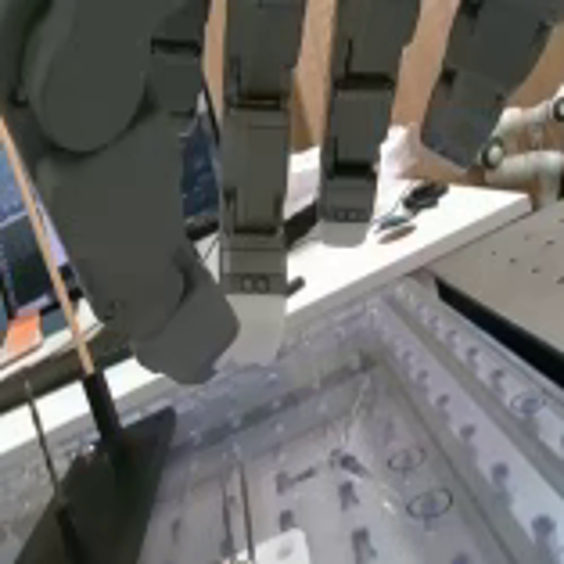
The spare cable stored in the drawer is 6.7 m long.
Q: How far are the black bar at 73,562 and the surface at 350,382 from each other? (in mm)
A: 150 millimeters.
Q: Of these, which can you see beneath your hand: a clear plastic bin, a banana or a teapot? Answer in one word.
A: Bin
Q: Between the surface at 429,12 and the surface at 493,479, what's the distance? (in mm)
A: 2619 millimeters.
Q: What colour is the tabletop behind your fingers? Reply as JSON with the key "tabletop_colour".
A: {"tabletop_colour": "white"}
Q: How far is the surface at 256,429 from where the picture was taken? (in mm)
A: 268 millimeters.
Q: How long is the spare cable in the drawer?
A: 6.7 m
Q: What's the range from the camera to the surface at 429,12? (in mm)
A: 2469 millimeters.
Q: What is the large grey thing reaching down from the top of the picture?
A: Your robotic hand
